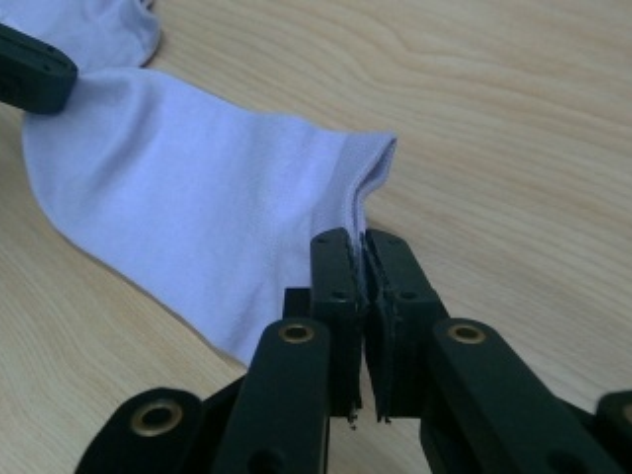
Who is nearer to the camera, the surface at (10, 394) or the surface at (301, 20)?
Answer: the surface at (10, 394)
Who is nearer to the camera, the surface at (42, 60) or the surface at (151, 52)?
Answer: the surface at (42, 60)
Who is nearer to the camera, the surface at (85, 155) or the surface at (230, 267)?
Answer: the surface at (230, 267)
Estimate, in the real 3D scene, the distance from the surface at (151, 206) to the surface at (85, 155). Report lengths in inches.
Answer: approximately 1.7 inches
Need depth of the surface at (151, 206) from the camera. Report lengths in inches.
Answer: approximately 7.2 inches
